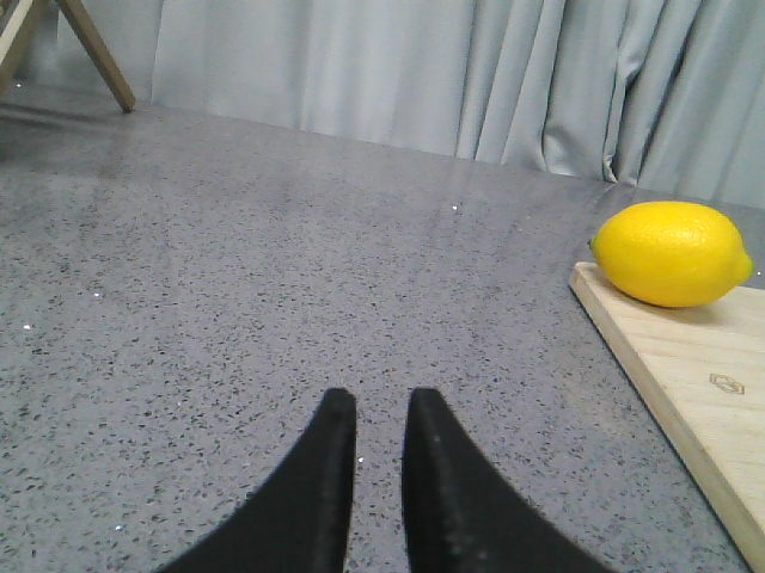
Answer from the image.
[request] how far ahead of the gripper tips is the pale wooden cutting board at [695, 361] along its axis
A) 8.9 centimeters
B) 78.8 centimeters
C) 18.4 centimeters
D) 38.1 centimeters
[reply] C
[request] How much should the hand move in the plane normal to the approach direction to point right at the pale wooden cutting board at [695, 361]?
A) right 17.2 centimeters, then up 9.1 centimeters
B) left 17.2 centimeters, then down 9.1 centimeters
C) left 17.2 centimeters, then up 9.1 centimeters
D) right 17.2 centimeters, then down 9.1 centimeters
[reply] D
